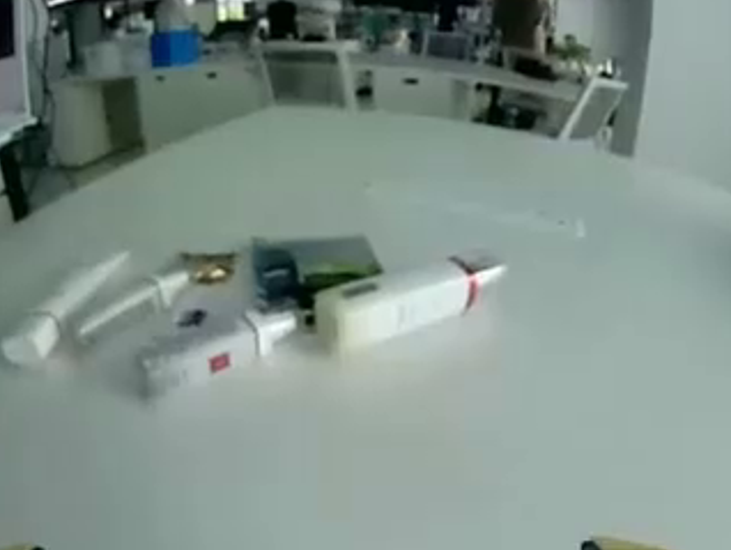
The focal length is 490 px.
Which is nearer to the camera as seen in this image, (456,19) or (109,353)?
(109,353)

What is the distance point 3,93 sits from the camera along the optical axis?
548 millimetres

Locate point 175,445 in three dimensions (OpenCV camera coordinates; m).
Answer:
(-0.113, 0.100, 0.262)

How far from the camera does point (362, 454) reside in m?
0.267

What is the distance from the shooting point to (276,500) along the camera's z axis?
0.771ft

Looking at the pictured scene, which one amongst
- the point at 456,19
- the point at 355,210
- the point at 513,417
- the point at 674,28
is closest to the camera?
the point at 513,417

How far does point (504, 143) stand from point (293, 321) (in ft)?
2.571

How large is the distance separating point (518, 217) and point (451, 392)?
35.4cm

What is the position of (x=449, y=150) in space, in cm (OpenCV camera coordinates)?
(15.7, -23.1, 87.6)

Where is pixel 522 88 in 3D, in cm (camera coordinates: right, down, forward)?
(85.7, -101.4, 240.2)

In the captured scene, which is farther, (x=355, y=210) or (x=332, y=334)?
(x=355, y=210)

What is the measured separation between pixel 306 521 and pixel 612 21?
6.287m

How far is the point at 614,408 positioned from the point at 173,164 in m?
0.744

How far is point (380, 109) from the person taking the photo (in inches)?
97.07

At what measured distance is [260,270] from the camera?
1.463 ft

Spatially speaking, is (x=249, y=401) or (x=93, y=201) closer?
(x=249, y=401)

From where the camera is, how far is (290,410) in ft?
0.969

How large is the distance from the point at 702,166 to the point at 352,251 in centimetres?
281.0

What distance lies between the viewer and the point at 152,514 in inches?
8.57

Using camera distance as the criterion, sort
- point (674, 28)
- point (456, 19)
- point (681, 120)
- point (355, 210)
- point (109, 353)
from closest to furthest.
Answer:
1. point (109, 353)
2. point (355, 210)
3. point (674, 28)
4. point (681, 120)
5. point (456, 19)

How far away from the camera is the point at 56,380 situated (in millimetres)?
301

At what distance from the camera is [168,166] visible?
0.766m

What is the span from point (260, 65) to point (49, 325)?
2019 mm
